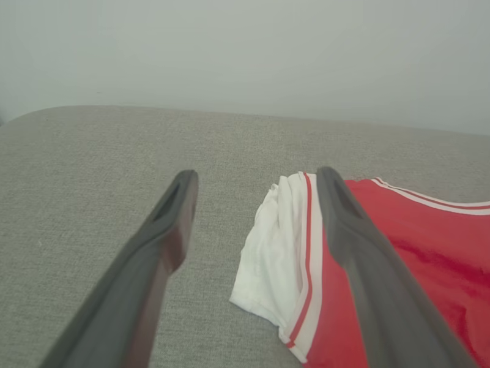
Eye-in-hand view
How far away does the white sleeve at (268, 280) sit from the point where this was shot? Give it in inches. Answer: It's about 8.5 inches away.
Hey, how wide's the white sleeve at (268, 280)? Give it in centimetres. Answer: Probably around 4.7 centimetres.
